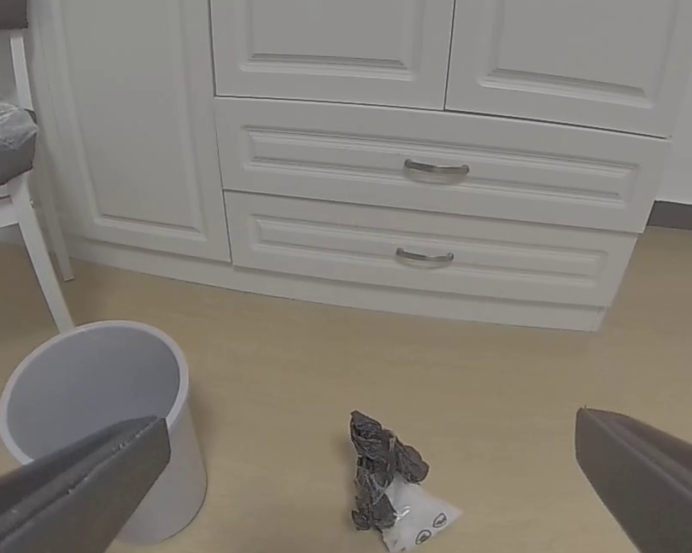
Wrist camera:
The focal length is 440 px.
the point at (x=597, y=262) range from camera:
77.3 centimeters
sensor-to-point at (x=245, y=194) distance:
82.6 centimeters
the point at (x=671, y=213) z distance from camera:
122.5 centimeters
